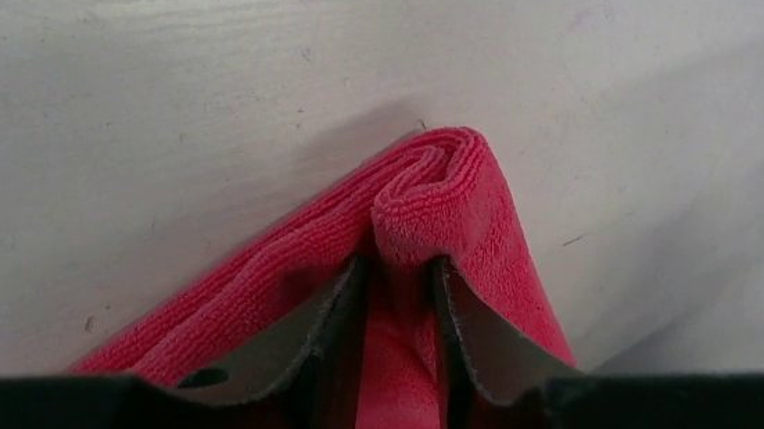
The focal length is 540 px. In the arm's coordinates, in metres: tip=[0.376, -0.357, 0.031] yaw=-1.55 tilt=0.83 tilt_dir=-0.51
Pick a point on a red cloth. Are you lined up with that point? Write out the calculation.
Red cloth: at (431, 196)
Spot straight below the gripper: (400, 261)
Gap right in the picture ≈ 0.003 m
Gap up in the picture ≈ 0.019 m
Picture right, in the arm's axes = (cos(yaw), sin(yaw)) = (cos(-1.55), sin(-1.55)) = (0.021, -1.000)
Picture up, in the arm's axes = (-sin(yaw), cos(yaw)) = (1.000, 0.021)
Move = gap right * picture right + gap up * picture up = 0.003 * (0.021, -1.000) + 0.019 * (1.000, 0.021) = (0.019, -0.003) m
Target = tip + move = (0.376, -0.357) + (0.019, -0.003) = (0.395, -0.360) m
Distance to move = sqrt(0.019^2 + (-0.003)^2) = 0.019 m
Lined up (within 0.02 m)? 0.019 < 0.02, so yes
